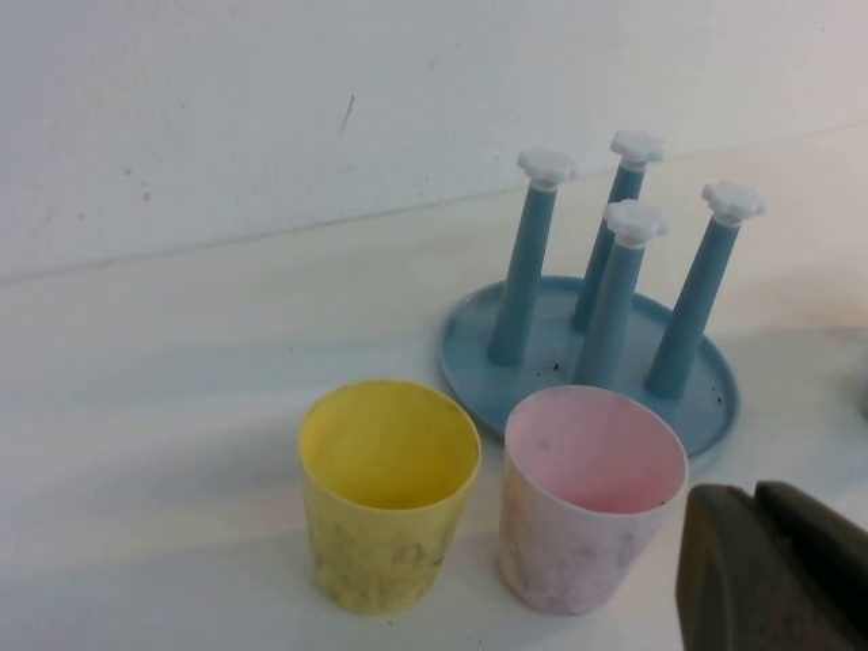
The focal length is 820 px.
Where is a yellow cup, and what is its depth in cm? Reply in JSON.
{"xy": [389, 450], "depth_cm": 38.1}
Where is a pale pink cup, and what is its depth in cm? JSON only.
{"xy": [594, 461], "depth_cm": 38.1}
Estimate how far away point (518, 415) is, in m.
0.36
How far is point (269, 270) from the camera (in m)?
0.56
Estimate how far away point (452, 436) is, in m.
0.36
